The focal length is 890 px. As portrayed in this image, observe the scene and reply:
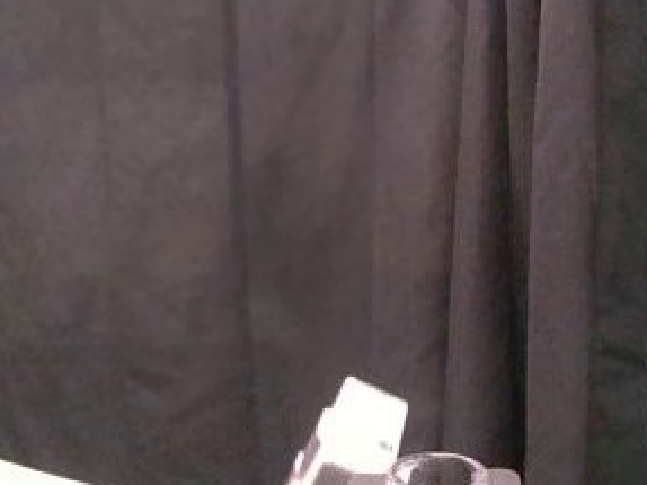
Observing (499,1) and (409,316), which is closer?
(499,1)

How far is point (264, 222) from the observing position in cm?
121.0

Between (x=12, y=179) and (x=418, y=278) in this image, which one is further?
(x=12, y=179)

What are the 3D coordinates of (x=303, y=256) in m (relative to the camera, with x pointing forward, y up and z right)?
(1.211, -0.017, -0.026)

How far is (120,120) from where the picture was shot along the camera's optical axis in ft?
3.958

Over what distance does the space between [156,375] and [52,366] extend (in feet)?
0.485

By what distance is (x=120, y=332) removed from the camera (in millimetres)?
1251

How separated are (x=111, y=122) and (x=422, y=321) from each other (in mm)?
493

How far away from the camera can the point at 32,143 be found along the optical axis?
4.026 feet

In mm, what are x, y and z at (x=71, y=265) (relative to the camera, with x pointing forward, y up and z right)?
(1247, -30, -345)

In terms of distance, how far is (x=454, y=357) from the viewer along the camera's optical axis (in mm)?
1039

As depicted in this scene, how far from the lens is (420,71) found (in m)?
1.111

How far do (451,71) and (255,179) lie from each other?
304mm

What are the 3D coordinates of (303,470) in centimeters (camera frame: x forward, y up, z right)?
(30.7, -7.7, -0.6)

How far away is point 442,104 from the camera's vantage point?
1088 millimetres

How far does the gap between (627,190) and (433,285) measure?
30.4cm

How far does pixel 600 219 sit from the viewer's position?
34.36 inches

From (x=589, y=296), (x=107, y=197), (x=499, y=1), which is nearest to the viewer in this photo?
(x=589, y=296)

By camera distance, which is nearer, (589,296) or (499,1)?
(589,296)

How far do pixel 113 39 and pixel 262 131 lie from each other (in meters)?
0.234

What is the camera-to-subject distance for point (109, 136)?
3.975ft

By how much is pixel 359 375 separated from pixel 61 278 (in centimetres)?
43.1

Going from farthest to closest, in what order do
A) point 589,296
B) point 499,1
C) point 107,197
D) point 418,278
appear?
point 107,197
point 418,278
point 499,1
point 589,296
